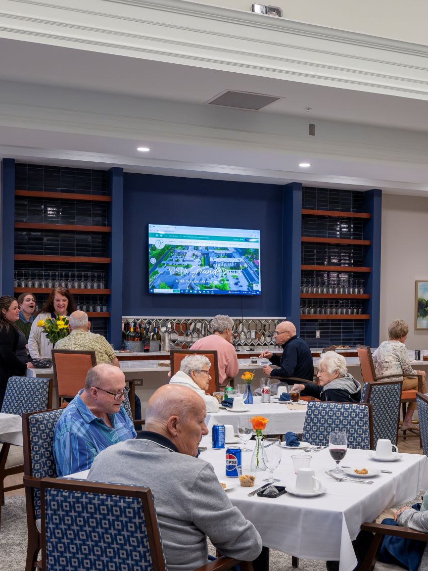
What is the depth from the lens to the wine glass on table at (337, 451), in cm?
357.8
